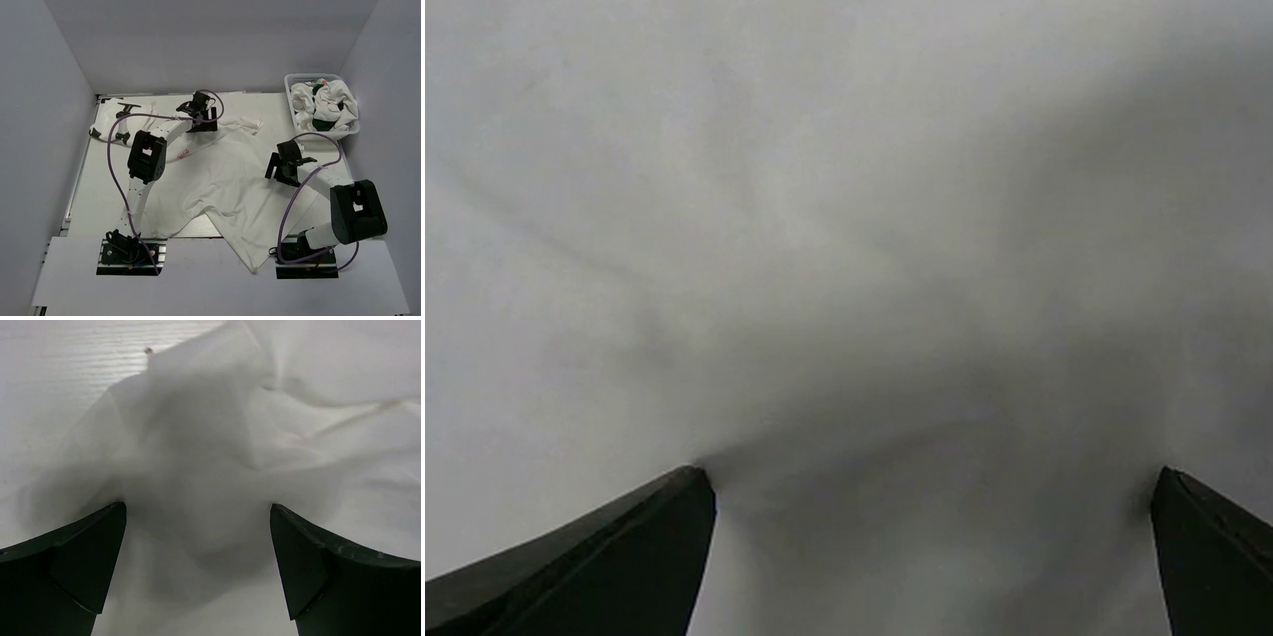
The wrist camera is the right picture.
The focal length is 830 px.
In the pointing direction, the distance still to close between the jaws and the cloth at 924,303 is 2cm.
